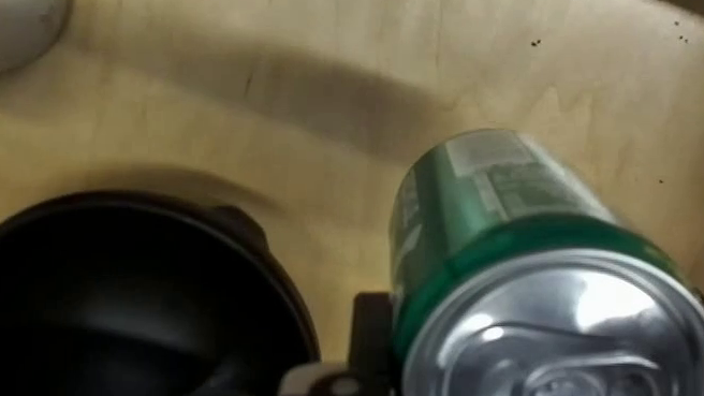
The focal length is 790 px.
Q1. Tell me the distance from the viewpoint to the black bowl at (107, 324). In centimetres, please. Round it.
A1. 25 cm

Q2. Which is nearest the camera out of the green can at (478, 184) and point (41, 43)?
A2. the green can at (478, 184)

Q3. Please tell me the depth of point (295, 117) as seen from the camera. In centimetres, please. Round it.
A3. 28 cm

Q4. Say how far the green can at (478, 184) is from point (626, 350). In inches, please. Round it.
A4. 2 in

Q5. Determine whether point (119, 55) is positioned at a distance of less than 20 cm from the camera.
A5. no

